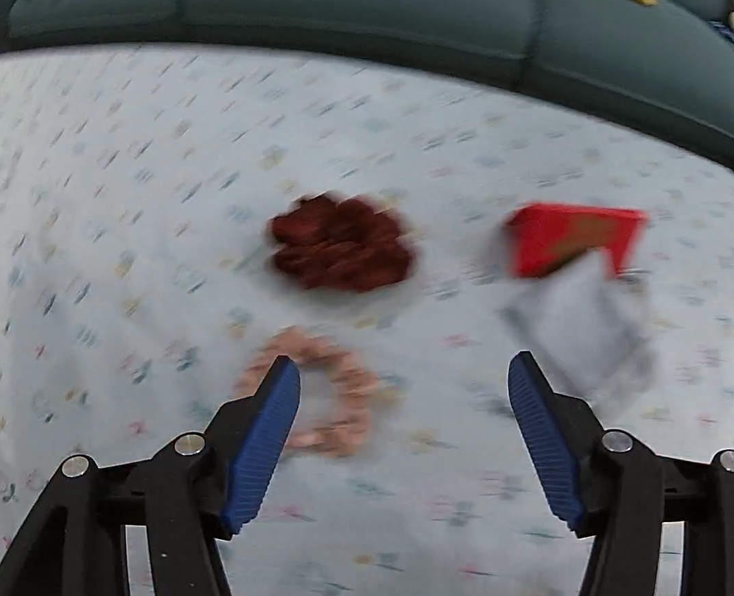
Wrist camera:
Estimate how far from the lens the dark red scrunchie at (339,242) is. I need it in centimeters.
25.5 centimeters from the camera.

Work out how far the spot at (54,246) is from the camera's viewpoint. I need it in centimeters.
Maybe 25.9 centimeters.

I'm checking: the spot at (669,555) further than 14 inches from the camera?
no

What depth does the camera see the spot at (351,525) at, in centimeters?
19.6 centimeters from the camera.

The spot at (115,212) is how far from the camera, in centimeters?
It's 27.5 centimeters away.

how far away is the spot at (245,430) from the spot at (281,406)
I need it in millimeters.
Around 20 millimeters.

